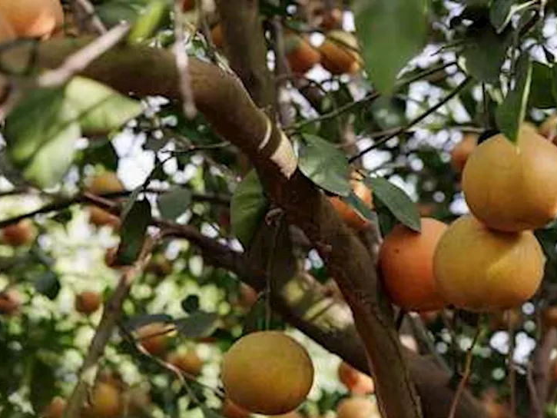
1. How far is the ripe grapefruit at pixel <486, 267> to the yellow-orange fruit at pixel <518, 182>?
0.10 meters
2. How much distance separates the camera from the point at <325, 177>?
1.87 meters
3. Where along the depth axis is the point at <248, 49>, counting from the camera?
2.06 meters
